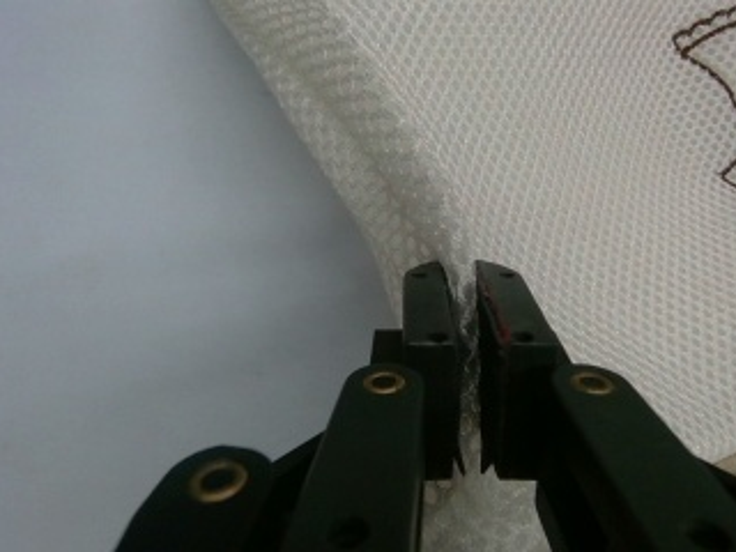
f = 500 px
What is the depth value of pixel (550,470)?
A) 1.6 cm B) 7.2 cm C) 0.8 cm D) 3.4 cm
B) 7.2 cm
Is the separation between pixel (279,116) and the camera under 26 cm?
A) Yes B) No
A) Yes
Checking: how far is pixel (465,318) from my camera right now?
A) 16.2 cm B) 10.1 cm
B) 10.1 cm
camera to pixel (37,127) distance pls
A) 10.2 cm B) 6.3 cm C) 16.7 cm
C) 16.7 cm
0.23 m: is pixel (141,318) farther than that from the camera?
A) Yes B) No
B) No
